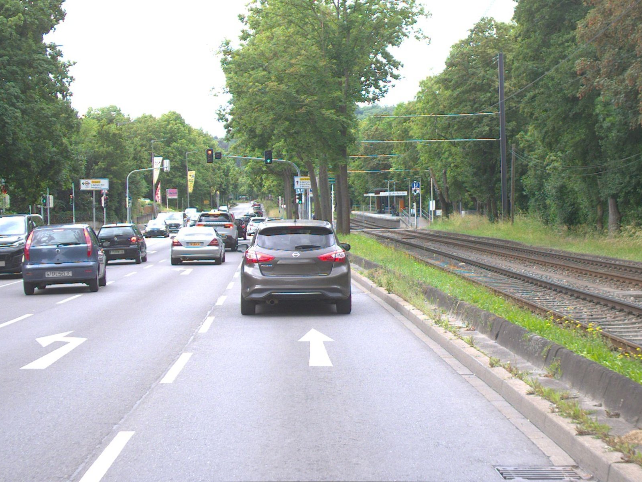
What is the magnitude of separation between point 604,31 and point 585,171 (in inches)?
594

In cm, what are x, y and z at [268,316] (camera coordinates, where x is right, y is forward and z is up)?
(-81, 2135, -117)

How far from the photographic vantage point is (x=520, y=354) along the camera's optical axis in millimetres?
13965

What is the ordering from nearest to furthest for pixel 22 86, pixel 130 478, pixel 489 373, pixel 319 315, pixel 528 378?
pixel 130 478, pixel 528 378, pixel 489 373, pixel 319 315, pixel 22 86

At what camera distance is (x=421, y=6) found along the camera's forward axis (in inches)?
2598

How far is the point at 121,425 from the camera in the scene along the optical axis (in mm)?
10286

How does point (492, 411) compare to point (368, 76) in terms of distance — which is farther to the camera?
point (368, 76)

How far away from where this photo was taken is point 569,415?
9.87 m

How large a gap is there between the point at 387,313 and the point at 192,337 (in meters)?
4.84

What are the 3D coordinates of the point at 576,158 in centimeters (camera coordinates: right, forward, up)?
(1204, 6472, 386)

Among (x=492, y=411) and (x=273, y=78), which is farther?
(x=273, y=78)

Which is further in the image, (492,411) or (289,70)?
(289,70)

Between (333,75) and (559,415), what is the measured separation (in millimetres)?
55281

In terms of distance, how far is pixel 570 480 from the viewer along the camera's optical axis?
8330 mm

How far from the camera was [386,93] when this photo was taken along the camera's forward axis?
245 feet

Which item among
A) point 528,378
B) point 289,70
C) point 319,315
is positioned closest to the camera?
point 528,378

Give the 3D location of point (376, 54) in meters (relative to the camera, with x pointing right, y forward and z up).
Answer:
(2.67, 65.80, 8.88)

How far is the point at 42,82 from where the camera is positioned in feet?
196

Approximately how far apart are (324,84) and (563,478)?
64.2m

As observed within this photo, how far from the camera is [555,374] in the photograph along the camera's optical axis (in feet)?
39.3

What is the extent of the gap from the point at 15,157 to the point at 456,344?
47.4 m

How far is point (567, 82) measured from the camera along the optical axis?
190 feet

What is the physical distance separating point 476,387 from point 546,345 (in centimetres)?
89
